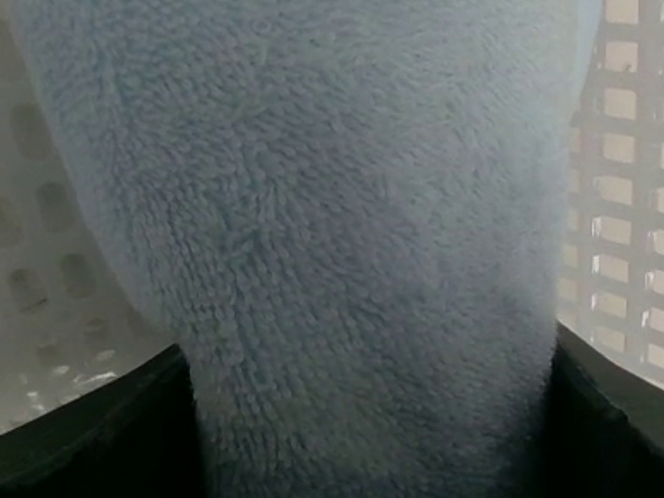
The picture puts the spot at pixel x=483, y=351 at a depth of 97 mm.
The spot at pixel x=45, y=228 has a depth from the camera of 142 mm.
The spot at pixel x=401, y=286 sits 90 mm from the camera.
The camera's distance to the spot at pixel x=81, y=435 comes out to 87 mm.
Measured from the camera, the closer of the spot at pixel x=117, y=368 and the spot at pixel x=314, y=223 is the spot at pixel x=314, y=223.
